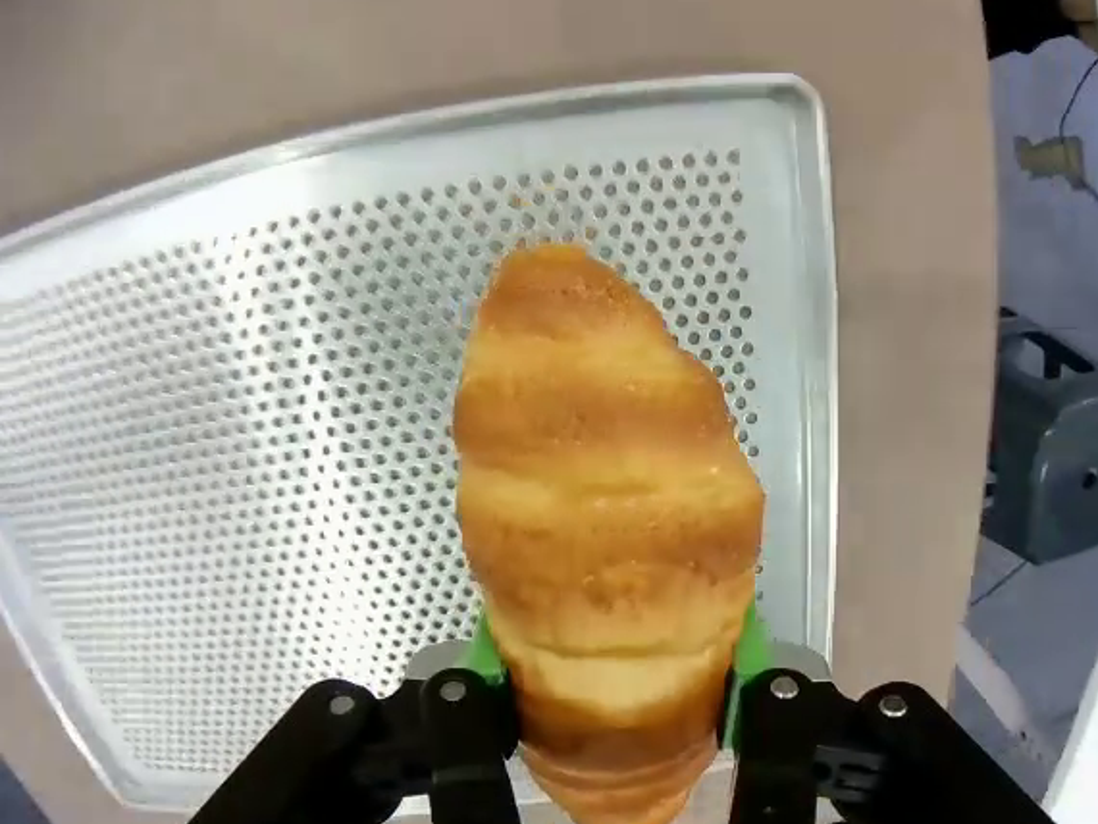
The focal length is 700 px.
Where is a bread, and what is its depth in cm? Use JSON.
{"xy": [609, 495], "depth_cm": 10.1}
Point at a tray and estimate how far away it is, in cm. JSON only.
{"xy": [234, 334], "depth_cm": 22.9}
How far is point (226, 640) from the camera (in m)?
0.270
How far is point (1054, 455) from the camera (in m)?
0.856
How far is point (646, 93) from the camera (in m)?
0.215
